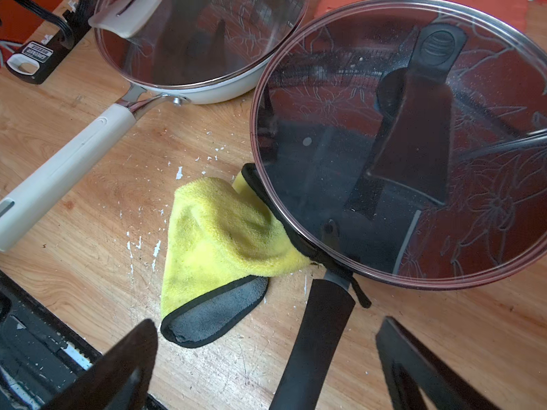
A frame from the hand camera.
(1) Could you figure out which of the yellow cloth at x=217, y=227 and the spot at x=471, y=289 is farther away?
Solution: the spot at x=471, y=289
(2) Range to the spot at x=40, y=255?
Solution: roughly 324 mm
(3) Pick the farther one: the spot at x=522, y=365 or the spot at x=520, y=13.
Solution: the spot at x=520, y=13
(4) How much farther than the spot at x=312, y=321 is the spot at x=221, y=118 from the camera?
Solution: roughly 182 mm
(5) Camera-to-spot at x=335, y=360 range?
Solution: roughly 255 mm
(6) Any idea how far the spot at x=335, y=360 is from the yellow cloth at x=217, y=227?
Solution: roughly 187 mm
